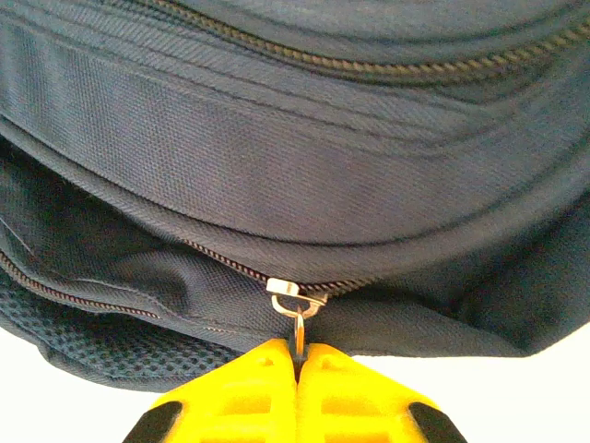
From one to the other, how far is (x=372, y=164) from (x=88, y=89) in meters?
0.062

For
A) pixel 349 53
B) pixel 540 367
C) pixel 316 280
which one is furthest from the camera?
pixel 540 367

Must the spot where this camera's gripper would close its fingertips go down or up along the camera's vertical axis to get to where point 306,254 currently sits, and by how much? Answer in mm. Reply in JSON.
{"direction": "up", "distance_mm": 29}

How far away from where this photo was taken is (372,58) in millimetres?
64

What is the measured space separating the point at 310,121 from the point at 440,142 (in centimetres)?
2.6

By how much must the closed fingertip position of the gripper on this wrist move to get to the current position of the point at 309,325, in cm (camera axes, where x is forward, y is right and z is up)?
(0.8, 0.4, 0.7)

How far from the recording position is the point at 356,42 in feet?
0.209

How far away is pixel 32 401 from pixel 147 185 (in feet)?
0.703

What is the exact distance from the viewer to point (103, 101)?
0.077 metres

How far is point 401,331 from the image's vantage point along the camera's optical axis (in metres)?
0.101

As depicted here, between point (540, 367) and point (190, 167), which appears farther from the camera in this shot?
point (540, 367)

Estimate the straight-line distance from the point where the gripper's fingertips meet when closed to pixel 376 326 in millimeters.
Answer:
24

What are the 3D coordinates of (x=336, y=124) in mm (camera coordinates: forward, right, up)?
(69, 8, 19)

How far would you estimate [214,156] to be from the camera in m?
0.076

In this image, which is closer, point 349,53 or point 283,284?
point 349,53

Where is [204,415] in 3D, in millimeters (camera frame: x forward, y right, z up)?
(60, -15, -32)

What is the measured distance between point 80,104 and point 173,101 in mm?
23

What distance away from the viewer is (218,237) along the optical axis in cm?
8.4

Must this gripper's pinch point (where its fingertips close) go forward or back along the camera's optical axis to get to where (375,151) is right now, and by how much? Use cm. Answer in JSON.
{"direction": "back", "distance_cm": 2.2}

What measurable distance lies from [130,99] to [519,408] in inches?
7.31

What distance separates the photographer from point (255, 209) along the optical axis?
8.0 cm

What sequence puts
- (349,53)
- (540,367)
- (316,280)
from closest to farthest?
(349,53), (316,280), (540,367)

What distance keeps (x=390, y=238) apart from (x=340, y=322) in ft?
0.102

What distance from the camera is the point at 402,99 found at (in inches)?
2.64

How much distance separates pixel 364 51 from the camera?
0.064 metres

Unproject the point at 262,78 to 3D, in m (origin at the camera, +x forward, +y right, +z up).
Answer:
(0.067, -0.006, 0.027)
